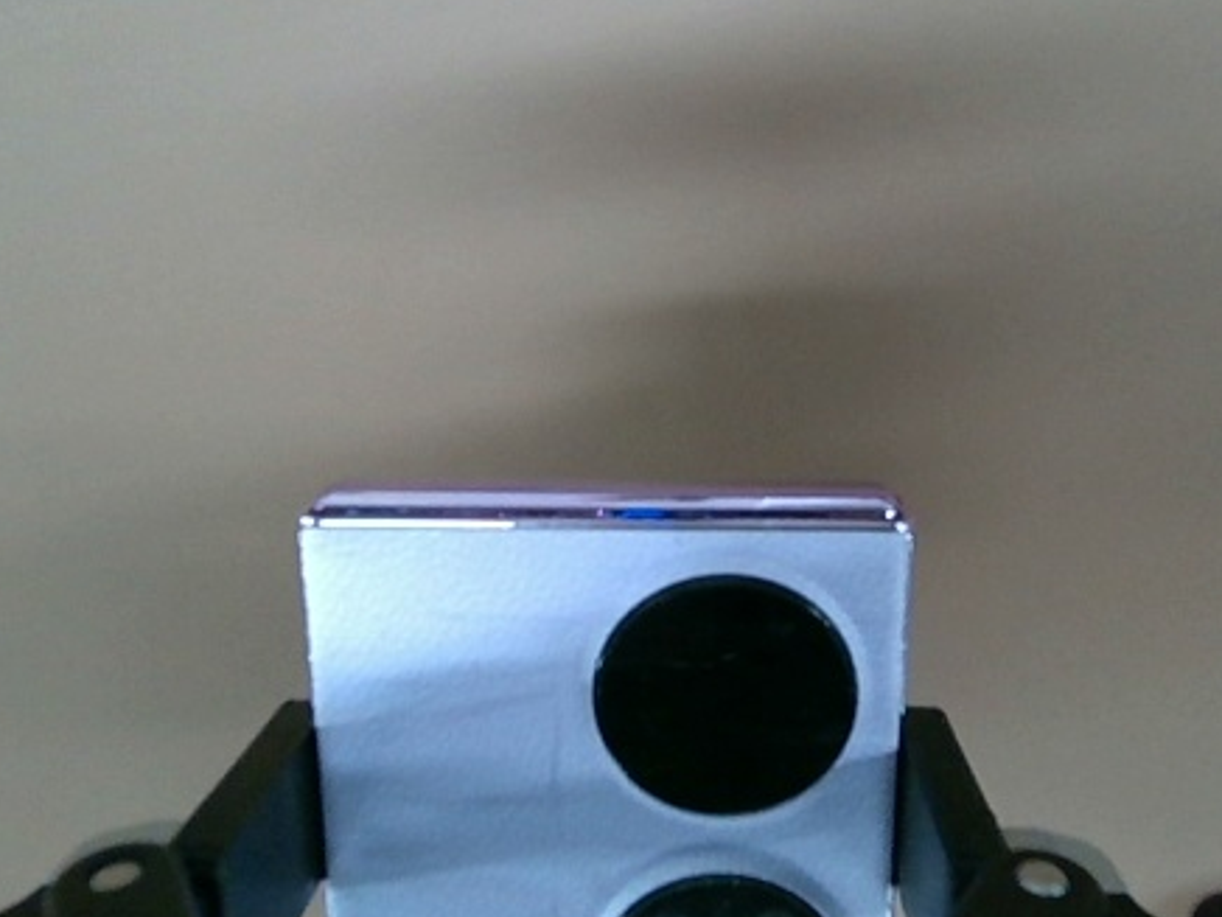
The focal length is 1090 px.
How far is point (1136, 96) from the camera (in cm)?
26.0
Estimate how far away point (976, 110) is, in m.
0.261
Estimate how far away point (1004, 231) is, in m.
0.271
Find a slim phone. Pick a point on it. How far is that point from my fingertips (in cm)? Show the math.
Where the fingertips would meet: at (613, 742), depth ≈ 16.4 cm
Slim phone: at (606, 710), depth ≈ 12.9 cm
Forward = object depth − fingertip depth = 12.9 − 16.4 = -3.5 cm
Right of the fingertips ≈ 0.1 cm
Down from the fingertips ≈ -1.7 cm
Total distance = √(forward² + right² + down²) = √((-3.5)² + 0.1² + (-1.7)²) = 3.9 cm
